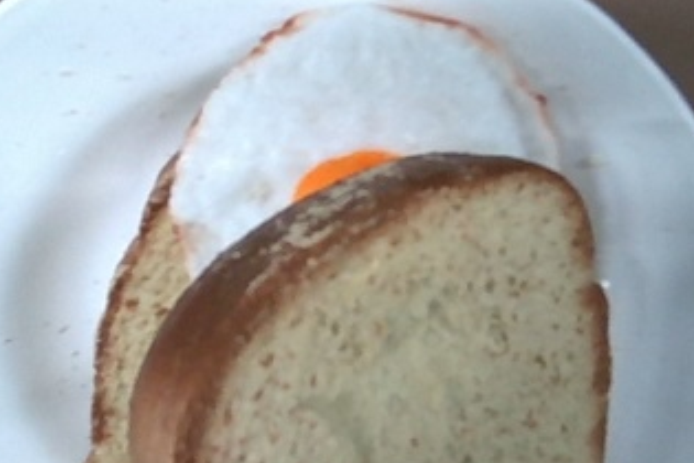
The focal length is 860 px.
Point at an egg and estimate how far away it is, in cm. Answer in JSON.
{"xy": [344, 91], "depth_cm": 18.3}
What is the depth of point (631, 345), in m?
0.222
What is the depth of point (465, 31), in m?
0.182
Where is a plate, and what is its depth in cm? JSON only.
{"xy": [25, 153], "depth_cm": 19.9}
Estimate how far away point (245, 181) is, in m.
0.190
